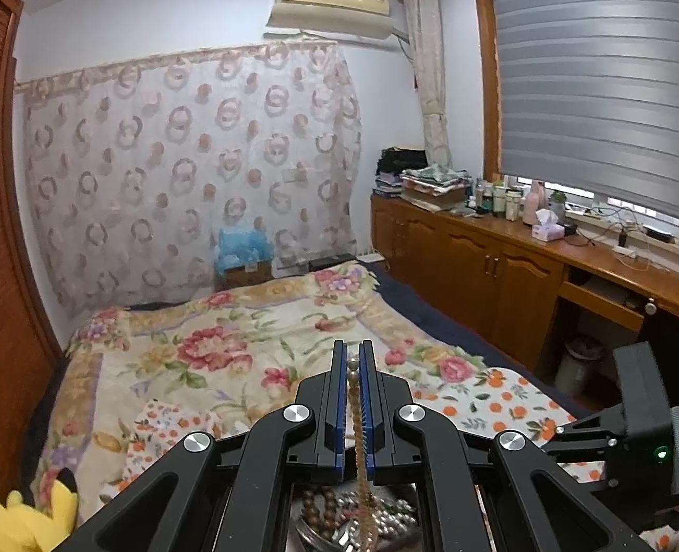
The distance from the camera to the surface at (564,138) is 132.6 cm.
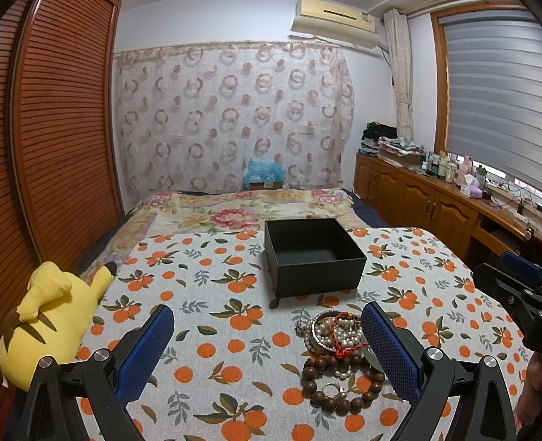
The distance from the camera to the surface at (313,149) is 219.5 cm.
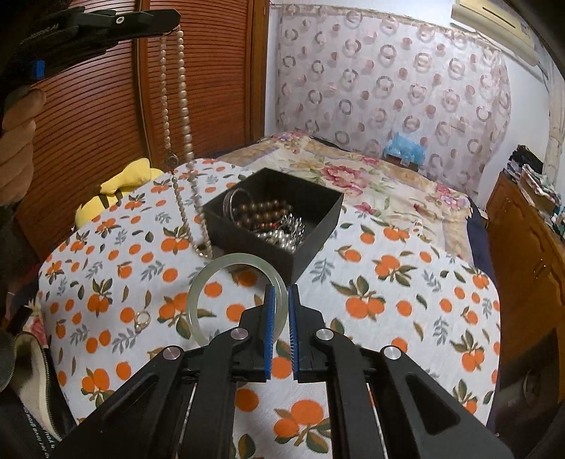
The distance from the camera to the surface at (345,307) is 21.3 cm.
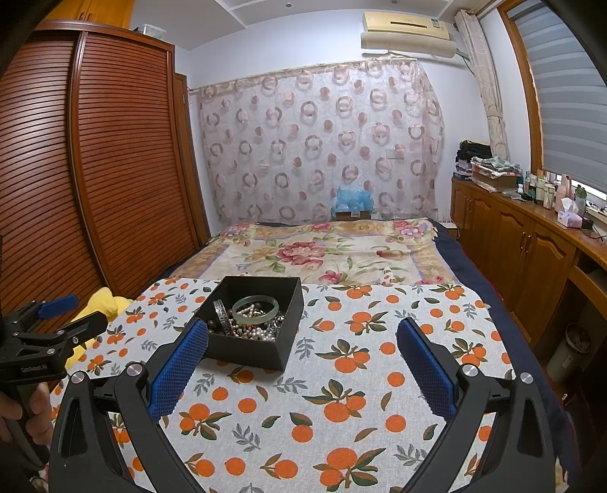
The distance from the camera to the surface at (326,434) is 18.0 cm.
